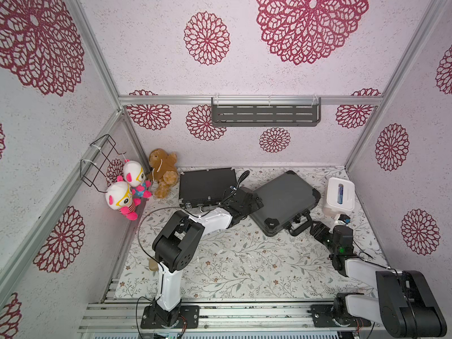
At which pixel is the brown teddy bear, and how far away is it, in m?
(164, 173), 1.004 m
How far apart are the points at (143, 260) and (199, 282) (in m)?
0.262
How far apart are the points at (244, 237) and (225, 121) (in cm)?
57.6
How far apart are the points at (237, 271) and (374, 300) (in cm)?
48.1
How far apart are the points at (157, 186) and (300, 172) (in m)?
0.797
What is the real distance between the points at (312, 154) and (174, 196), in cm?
81.8
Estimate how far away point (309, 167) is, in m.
1.256
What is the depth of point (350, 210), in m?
0.962
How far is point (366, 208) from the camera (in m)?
1.119
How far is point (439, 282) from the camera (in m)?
0.719
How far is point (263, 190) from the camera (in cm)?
101.0
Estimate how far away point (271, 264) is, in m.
0.883
